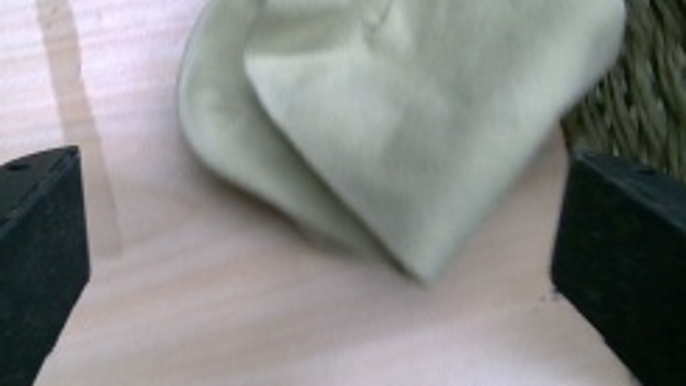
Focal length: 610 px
(1) Distance from camera: which is greater, pixel [133, 88] or the pale green cloth near [393, 90]?
Solution: Pixel [133, 88] is the more distant one.
(2) So how far away from us is pixel [135, 311] in this picture?
Solution: Its depth is about 16.7 centimeters.
(3) What is the Euclidean distance between the pale green cloth near [393, 90] and pixel [555, 191]?
Solution: Around 7.6 centimeters, point to point.
(4) distance pixel [522, 26] and pixel [127, 23]
Solution: Looks like 11.2 centimeters.
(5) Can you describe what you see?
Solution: A folded pale green cloth lies on a light wood-grained surface between my two black gripper jaws, with a dark green, woven-looking or textured item at the upper right.
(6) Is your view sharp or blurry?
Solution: My view is somewhat blurry, with soft edges and little fine detail.
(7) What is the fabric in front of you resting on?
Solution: It is resting on a light wooden surface.
